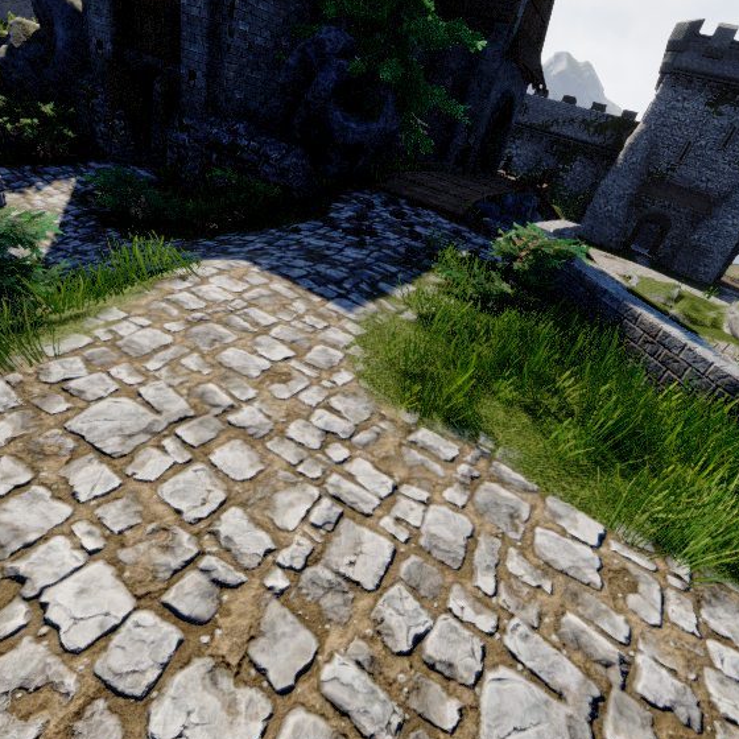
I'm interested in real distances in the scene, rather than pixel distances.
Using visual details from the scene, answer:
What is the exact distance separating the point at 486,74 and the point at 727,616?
20.9 m

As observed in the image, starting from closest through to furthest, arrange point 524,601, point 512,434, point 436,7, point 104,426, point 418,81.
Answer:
1. point 524,601
2. point 104,426
3. point 512,434
4. point 418,81
5. point 436,7

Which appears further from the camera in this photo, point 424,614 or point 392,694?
point 424,614

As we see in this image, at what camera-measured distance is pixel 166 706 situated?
5.48 feet

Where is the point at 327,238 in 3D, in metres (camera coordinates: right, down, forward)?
(-0.74, -2.35, 7.46)

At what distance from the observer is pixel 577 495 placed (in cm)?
320

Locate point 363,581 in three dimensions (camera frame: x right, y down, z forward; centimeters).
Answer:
(-3, 111, 227)

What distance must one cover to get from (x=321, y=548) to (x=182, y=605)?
707 mm

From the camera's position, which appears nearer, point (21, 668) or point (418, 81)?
point (21, 668)

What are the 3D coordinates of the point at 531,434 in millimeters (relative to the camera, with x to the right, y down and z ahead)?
(1419, 568, 3708)

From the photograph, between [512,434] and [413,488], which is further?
[512,434]

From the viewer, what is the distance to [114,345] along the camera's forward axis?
3379 millimetres

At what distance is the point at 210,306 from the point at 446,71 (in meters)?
19.9

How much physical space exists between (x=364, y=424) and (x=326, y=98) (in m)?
9.01

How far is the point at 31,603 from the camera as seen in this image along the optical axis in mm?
1847

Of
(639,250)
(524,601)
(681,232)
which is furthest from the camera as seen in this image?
(639,250)

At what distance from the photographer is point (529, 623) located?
2287mm

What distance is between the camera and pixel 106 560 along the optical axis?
2052 millimetres

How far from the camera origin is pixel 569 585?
254 cm

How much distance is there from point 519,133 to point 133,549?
50.4 meters

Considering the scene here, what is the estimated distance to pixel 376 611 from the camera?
7.07 ft

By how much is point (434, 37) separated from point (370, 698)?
1222 centimetres

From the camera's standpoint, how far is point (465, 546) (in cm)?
259
